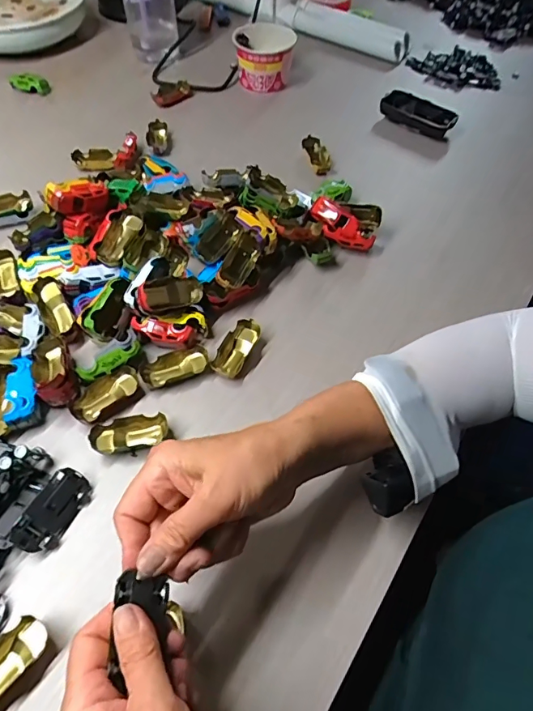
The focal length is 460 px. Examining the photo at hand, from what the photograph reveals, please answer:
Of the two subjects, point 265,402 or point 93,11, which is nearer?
point 265,402

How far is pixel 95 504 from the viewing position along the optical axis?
380 millimetres

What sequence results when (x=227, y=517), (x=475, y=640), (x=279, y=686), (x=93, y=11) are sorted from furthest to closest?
(x=93, y=11)
(x=279, y=686)
(x=227, y=517)
(x=475, y=640)

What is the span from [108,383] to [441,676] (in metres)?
0.341

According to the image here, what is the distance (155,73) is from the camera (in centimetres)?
74.6

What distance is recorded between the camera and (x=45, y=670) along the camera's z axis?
318 mm

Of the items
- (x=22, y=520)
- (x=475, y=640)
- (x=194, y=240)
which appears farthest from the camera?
(x=194, y=240)

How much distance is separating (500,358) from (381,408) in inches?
4.04

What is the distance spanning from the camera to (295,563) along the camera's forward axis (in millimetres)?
349

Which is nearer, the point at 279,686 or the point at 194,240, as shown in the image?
the point at 279,686

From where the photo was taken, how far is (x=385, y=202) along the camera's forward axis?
719 mm

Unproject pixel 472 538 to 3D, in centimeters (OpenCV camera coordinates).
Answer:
(12.4, 11.1, 27.8)

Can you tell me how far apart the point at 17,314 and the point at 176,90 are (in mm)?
458

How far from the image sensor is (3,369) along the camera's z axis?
1.385 feet

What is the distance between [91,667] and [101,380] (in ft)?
0.799

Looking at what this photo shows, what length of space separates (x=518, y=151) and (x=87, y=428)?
63.8cm

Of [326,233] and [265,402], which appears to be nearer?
[265,402]

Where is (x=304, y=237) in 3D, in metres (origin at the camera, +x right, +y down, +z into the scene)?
(0.043, -0.133, 0.519)

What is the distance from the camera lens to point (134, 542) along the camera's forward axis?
28.1cm

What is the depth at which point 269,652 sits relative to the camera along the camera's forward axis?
324 millimetres

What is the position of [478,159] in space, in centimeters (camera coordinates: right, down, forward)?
(28.6, -26.4, 62.1)

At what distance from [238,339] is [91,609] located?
0.261m

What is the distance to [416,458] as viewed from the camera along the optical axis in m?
0.331
